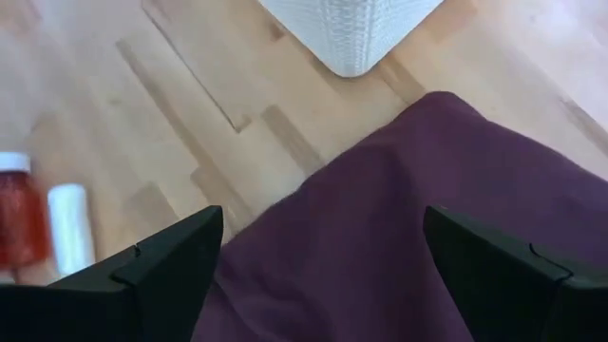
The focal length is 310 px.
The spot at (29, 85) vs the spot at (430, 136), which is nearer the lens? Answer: the spot at (430, 136)
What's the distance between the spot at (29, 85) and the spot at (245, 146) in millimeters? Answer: 242 mm
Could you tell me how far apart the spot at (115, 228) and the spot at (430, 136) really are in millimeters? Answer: 277 mm
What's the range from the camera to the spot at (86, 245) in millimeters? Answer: 267 mm
